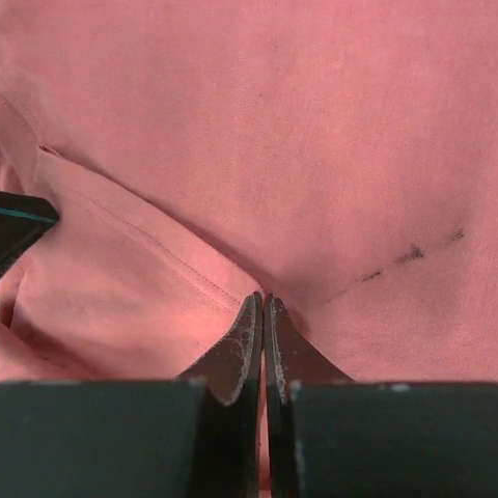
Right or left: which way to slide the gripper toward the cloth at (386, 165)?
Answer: Right
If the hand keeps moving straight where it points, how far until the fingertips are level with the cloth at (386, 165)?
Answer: ~2.6 cm
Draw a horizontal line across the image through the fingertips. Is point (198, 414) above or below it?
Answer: Below
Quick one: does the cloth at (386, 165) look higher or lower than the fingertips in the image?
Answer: Higher
